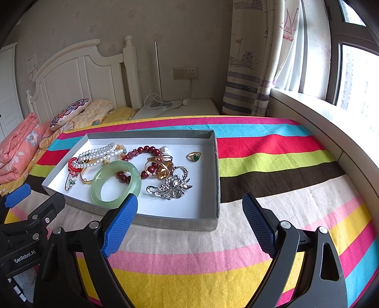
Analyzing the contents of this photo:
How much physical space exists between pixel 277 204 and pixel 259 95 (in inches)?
19.86

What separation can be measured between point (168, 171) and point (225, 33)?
1.083 metres

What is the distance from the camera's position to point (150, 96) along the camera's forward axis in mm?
1018

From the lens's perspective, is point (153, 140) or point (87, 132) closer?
point (153, 140)

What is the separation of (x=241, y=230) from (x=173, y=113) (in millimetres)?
774

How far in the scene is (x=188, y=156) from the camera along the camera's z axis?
0.245 m

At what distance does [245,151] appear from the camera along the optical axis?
10.35 inches

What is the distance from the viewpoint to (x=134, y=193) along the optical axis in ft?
0.553

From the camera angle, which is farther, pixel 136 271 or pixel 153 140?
pixel 153 140

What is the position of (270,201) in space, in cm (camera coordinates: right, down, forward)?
(10.9, 6.1, 16.9)

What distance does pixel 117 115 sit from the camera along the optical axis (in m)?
0.885

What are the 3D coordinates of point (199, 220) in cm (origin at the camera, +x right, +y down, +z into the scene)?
(0.8, 6.0, 12.8)

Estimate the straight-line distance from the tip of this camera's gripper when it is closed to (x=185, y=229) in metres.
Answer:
0.048

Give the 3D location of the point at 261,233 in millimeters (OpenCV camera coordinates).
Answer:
(43, 47, 72)

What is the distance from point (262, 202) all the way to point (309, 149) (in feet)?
0.719

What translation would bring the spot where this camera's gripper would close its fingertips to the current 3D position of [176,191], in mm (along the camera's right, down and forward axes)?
(-19, 8, 56)

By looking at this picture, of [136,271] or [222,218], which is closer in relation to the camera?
[136,271]

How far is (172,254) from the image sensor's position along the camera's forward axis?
0.411 ft

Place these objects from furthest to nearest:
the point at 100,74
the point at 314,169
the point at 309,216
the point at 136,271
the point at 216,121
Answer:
the point at 100,74 → the point at 216,121 → the point at 314,169 → the point at 309,216 → the point at 136,271

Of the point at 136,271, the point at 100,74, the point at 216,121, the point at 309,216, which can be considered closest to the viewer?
the point at 136,271

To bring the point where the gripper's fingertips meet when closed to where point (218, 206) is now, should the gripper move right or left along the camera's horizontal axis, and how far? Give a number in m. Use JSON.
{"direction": "right", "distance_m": 0.026}

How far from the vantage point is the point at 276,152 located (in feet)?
0.835

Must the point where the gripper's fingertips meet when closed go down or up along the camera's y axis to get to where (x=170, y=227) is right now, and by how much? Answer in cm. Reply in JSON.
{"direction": "down", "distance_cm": 4.0}

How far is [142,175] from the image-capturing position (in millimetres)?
208

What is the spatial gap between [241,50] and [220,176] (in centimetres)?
72.3

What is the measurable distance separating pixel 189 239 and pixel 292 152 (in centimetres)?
26.4

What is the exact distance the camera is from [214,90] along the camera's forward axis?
1.018m
